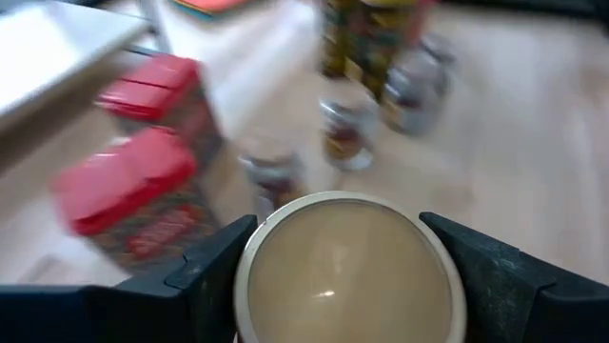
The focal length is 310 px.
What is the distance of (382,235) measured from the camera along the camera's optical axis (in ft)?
0.30

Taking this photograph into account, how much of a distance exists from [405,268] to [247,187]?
7.18 inches

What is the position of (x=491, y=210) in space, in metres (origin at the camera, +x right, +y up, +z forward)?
(0.138, -0.027, 0.228)

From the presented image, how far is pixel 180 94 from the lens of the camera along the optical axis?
21.0cm

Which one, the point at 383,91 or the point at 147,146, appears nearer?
the point at 147,146

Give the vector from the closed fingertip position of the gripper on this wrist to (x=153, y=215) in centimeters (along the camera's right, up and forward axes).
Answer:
(-9.0, -0.3, 5.1)

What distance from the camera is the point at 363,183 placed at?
0.815 ft

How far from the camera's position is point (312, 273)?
0.283 feet

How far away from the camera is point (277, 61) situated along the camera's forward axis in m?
0.37

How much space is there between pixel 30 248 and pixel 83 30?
0.841 ft

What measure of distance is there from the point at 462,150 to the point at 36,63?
41.8 centimetres

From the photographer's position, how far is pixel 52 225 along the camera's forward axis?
0.765 feet

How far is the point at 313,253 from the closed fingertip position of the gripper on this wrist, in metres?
0.02

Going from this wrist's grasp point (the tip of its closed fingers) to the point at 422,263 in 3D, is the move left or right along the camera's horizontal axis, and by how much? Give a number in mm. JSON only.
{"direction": "right", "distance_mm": 21}

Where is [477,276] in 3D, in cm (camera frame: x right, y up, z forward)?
(4.1, -2.5, 7.3)

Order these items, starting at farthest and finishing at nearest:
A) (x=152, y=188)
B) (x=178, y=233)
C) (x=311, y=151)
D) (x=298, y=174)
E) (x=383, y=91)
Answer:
1. (x=383, y=91)
2. (x=311, y=151)
3. (x=298, y=174)
4. (x=178, y=233)
5. (x=152, y=188)

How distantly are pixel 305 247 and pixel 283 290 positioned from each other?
1.3cm

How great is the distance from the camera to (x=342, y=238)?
0.09 meters

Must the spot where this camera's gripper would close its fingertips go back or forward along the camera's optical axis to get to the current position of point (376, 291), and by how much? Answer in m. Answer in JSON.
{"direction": "back", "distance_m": 0.026}

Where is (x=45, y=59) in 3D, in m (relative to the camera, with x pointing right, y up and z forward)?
(-0.266, 0.116, 0.310)

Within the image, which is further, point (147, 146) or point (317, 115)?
point (317, 115)

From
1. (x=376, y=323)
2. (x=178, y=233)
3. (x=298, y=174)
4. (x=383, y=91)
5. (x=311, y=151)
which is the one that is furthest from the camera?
(x=383, y=91)

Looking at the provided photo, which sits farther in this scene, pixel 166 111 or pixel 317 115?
pixel 317 115

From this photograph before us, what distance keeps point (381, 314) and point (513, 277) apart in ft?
0.11

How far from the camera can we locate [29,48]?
326 mm

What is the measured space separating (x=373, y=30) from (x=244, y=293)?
0.24 m

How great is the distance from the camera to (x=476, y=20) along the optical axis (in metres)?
0.42
